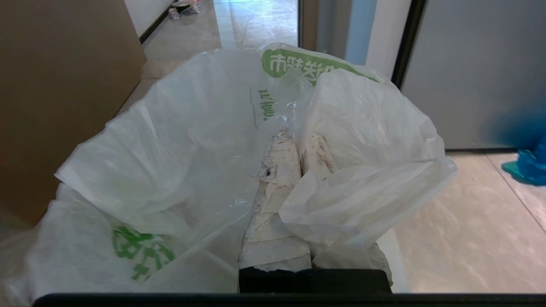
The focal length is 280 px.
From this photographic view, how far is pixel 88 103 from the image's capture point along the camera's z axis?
1.19 m

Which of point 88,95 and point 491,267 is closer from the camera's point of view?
point 491,267

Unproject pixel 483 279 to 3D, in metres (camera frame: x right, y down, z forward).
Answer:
(0.566, 0.332, 0.732)

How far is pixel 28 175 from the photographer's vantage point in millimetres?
902

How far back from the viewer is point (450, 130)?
99.0 cm

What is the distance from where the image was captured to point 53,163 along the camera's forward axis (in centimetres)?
99.3

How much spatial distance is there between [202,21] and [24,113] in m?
1.78

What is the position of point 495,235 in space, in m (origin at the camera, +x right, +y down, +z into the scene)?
(0.668, 0.239, 0.821)

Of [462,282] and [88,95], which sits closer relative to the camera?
[462,282]

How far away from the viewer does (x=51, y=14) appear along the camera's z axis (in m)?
1.01

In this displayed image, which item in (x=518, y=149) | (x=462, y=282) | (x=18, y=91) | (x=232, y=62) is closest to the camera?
(x=232, y=62)

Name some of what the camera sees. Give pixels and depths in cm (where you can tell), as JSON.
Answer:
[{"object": "trash bag", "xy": [179, 140]}, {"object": "blue bag", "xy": [526, 166], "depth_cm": 95.1}]

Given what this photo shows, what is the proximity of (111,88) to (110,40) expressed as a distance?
9.56 inches

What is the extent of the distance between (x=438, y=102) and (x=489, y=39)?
0.22 metres

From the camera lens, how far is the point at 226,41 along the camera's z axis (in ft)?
6.58

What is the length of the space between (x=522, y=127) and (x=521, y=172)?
159mm

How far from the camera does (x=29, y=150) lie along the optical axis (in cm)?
90.9

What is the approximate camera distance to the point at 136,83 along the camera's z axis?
5.188ft
